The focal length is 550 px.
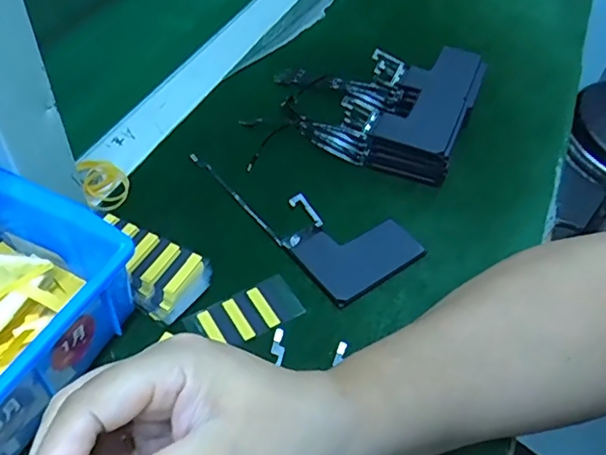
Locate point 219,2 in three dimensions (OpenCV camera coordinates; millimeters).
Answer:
(-249, -672, 1649)

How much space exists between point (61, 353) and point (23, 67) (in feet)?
0.484

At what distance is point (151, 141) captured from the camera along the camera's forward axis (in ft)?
1.434

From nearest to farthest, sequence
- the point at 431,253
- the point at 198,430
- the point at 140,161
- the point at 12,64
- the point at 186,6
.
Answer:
the point at 198,430 → the point at 12,64 → the point at 431,253 → the point at 140,161 → the point at 186,6

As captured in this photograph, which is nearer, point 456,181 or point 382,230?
point 382,230

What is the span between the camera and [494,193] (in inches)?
17.07

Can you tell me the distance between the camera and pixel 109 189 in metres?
0.392

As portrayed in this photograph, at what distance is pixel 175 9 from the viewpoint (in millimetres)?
1702

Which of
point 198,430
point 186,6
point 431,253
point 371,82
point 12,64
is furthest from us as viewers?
point 186,6

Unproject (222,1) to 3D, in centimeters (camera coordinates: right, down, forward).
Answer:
(-23.9, -67.2, 163.8)

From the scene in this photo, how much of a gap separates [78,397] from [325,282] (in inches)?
7.41

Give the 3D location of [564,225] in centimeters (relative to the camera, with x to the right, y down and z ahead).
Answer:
(62.5, -0.4, 132.0)

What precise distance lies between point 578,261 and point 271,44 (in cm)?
35.7

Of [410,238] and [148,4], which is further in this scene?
[148,4]

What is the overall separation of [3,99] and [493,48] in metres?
0.608

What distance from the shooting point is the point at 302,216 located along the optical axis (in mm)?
389

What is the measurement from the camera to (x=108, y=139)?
0.436m

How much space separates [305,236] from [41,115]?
176mm

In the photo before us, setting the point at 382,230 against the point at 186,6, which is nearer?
the point at 382,230

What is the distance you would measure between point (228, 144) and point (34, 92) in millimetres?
166

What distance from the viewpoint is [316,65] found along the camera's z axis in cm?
50.5

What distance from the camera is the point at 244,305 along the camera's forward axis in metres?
0.339

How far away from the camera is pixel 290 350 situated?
31.9 centimetres
